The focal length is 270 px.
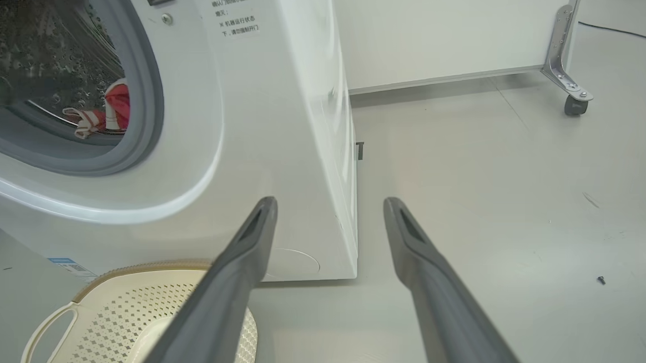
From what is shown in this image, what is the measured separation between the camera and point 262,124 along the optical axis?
0.24 meters

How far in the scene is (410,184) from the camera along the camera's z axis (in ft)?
1.98

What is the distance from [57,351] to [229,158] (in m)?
0.37

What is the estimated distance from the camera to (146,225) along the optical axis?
0.36 metres

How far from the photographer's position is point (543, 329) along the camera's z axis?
0.36 metres

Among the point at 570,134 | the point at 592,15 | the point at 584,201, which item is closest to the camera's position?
the point at 584,201

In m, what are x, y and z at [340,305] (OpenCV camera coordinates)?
(0.027, 0.197, 0.437)

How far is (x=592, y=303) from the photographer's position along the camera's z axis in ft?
1.23

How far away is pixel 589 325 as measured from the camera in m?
0.36

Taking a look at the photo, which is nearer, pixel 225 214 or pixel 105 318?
pixel 225 214

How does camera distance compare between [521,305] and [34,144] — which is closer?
[34,144]

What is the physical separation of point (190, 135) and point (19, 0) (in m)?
0.44

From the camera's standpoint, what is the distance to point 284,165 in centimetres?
27.6

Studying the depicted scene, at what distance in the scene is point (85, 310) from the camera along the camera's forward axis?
1.267 feet

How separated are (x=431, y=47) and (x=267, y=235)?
2.605 ft

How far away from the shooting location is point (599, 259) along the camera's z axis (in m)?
0.41

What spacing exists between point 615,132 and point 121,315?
104.1 centimetres

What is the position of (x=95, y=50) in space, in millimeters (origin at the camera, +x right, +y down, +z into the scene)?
(-466, -268, 534)

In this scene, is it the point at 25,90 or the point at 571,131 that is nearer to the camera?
the point at 25,90

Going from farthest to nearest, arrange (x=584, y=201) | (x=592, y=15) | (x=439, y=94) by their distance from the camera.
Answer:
(x=592, y=15) > (x=439, y=94) > (x=584, y=201)

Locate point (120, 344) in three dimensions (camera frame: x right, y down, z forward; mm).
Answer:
(-328, 266, 429)

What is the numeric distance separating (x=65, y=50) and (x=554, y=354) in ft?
2.99

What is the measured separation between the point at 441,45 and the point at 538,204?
0.46m
